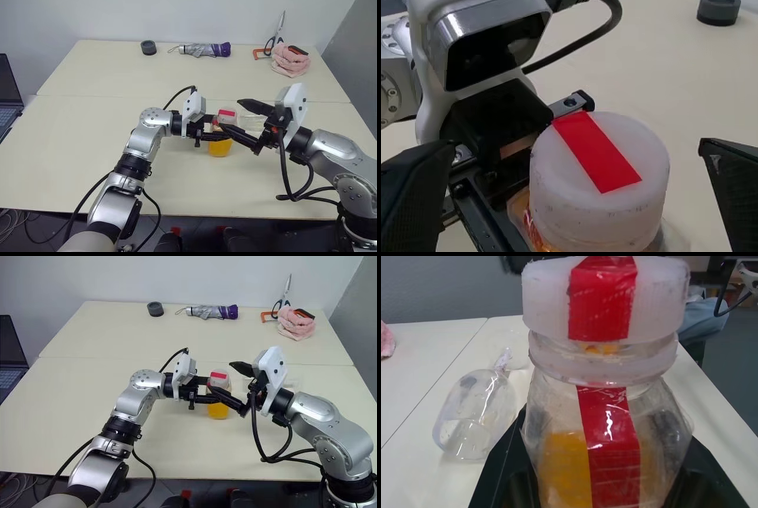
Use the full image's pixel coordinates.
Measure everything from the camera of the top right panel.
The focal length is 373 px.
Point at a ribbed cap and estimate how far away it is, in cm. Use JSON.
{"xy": [596, 223], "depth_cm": 9.3}
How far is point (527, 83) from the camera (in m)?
0.177
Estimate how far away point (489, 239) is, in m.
0.138
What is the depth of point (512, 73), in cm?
16.5
